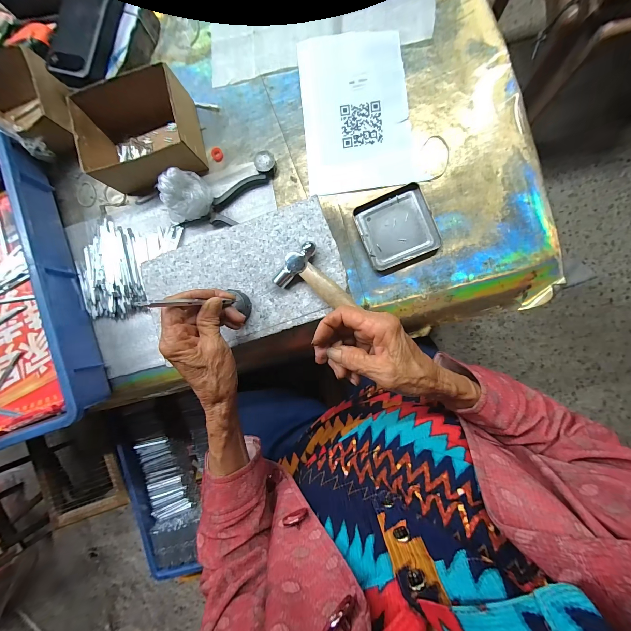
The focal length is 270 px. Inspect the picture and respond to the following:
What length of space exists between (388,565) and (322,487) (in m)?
0.113

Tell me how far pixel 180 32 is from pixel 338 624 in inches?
28.34

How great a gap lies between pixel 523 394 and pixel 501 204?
0.246 m

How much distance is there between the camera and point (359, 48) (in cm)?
38.2

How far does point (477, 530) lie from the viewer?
19.3 centimetres

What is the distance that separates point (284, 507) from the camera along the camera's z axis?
289mm

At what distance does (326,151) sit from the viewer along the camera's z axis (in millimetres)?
397

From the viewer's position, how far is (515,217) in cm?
36.2

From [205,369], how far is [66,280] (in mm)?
339

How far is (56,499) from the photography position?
0.751 metres

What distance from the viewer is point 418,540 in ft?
0.632

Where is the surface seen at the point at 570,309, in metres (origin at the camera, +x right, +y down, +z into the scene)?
(0.786, -0.017, 0.845)

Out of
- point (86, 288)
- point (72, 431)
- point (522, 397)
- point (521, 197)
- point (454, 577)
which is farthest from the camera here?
point (72, 431)

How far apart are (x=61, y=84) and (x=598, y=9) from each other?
93.5cm

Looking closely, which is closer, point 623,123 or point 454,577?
point 454,577

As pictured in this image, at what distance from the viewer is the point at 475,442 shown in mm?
249

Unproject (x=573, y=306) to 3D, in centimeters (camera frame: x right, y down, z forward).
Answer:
(79.7, -2.9, 84.5)

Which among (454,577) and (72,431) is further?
(72,431)

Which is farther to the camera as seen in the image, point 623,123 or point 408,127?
point 623,123

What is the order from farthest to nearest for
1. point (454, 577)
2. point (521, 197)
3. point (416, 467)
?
point (521, 197)
point (416, 467)
point (454, 577)

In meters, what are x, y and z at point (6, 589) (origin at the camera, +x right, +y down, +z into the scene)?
(-1.300, 1.150, 1.152)

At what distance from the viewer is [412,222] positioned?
1.248ft

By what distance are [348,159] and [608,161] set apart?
1018mm
